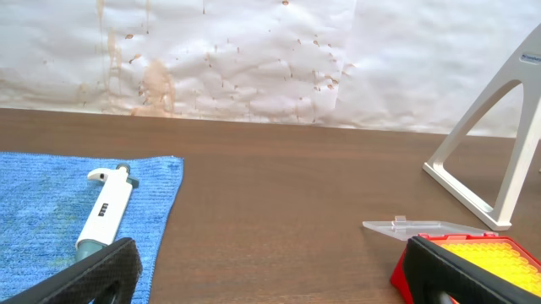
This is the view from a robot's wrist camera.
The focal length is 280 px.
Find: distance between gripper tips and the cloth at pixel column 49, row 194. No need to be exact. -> ~0.37m
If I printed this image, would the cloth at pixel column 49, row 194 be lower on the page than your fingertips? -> no
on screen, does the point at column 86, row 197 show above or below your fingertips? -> above
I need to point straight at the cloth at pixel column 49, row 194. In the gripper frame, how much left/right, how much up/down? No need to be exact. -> 0.28m to the left and 0.13m down
